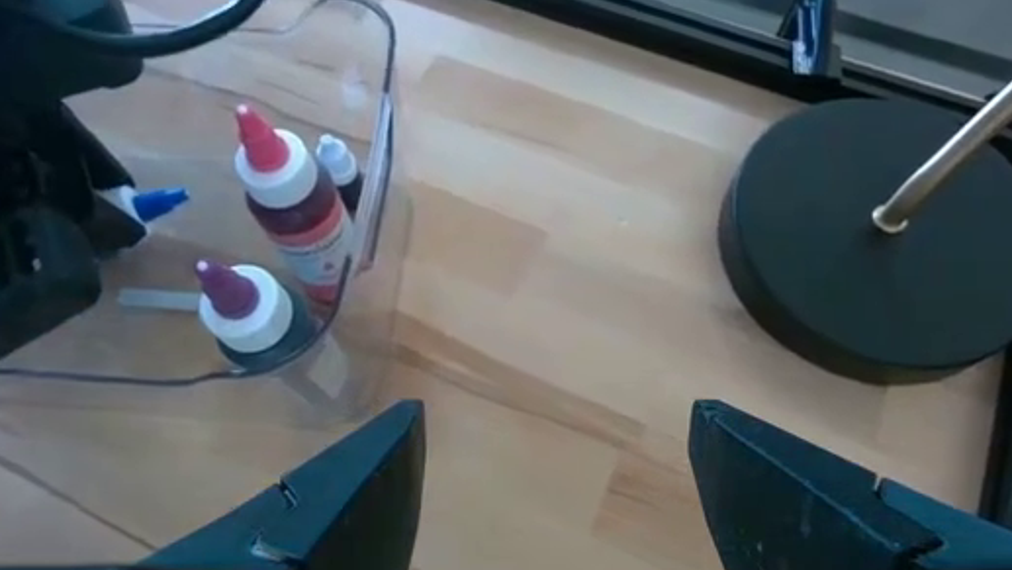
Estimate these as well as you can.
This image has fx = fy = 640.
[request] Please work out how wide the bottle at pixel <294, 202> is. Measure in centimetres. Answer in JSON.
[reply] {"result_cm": 2.7}
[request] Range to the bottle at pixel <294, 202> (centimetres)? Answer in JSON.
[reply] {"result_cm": 20.2}
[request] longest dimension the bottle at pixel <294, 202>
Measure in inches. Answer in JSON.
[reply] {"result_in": 2.5}
